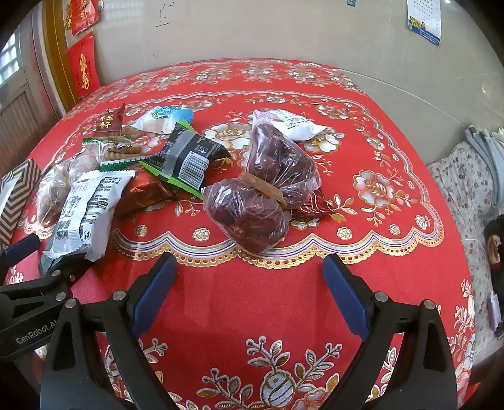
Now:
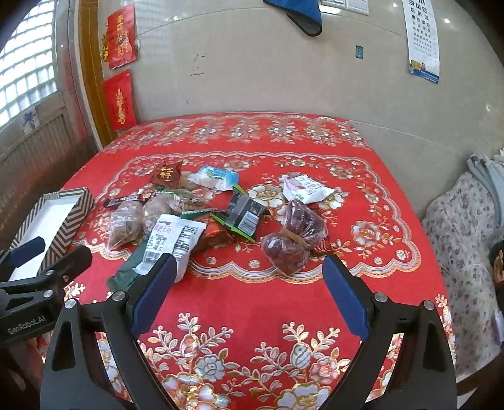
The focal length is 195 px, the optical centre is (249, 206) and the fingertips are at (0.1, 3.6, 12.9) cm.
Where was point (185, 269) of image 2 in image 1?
[106, 242]
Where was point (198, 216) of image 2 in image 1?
[126, 167]
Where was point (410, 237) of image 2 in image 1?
[428, 198]
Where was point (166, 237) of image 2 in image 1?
[80, 197]
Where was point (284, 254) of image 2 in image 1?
[244, 218]
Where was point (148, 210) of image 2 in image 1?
[74, 169]
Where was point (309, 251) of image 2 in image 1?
[291, 212]
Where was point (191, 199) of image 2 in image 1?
[117, 144]
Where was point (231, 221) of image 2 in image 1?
[168, 169]
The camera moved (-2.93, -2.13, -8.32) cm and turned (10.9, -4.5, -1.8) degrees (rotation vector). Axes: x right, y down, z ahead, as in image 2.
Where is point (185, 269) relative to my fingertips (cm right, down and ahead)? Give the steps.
In image 1: (106, 242)
Lens distortion: too large to triangulate
Depth ≈ 19.1 cm
Right of the camera ≈ -6.8 cm
Down from the camera ≈ 6.7 cm
From the fingertips = (right, down, depth) - fingertips = (-6.8, 6.7, 19.1) - (0.1, 3.6, 12.9) = (-6.9, 3.1, 6.2) cm
Between the fingers? no
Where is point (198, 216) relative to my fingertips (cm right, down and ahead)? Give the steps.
In image 1: (126, 167)
Lens distortion: too large to triangulate
Depth ≈ 23.2 cm
Right of the camera ≈ -6.3 cm
Down from the camera ≈ 1.3 cm
From the fingertips = (right, down, depth) - fingertips = (-6.3, 1.3, 23.2) - (0.1, 3.6, 12.9) = (-6.4, -2.3, 10.3) cm
Between the fingers? no
